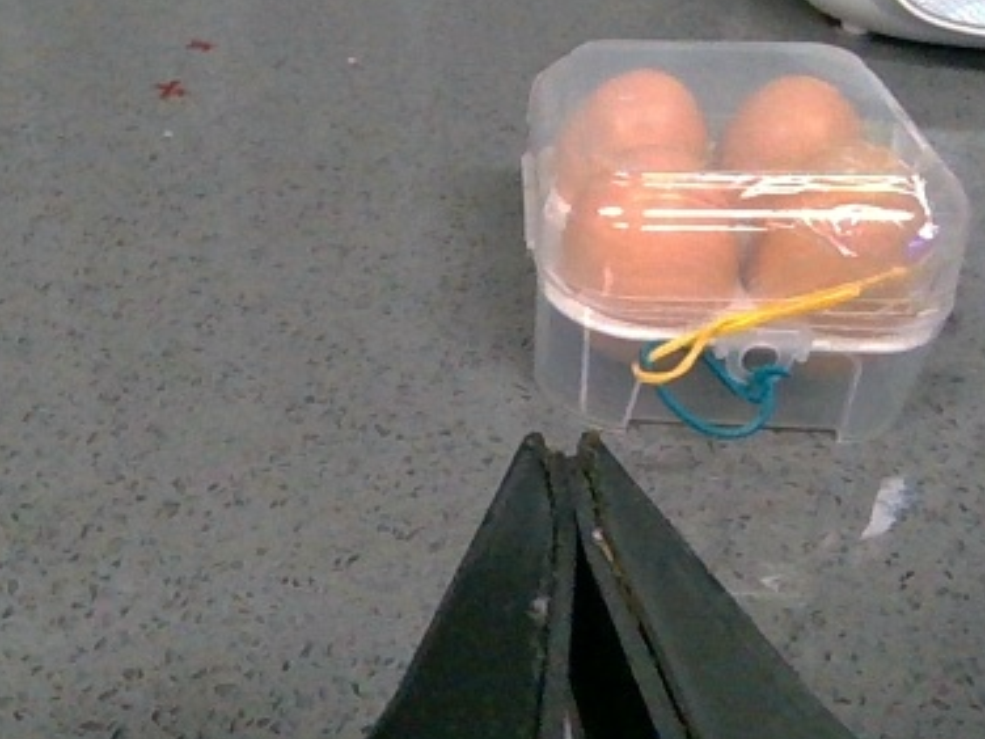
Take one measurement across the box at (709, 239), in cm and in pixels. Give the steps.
True size ≈ 9.8 cm
Edge pixels: (527, 239), (965, 239)
Size in pixels = 965 − 527 = 438 px
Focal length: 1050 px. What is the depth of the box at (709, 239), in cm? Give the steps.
Depth = focal length × true size ÷ size in pixels = 1050 × 9.8 ÷ 438 = 23.5 cm
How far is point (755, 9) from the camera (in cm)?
52.7
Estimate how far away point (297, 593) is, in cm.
20.8
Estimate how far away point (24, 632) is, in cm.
19.8
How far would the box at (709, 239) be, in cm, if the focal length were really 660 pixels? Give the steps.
Depth = focal length × true size ÷ size in pixels = 660 × 9.8 ÷ 438 = 14.8 cm
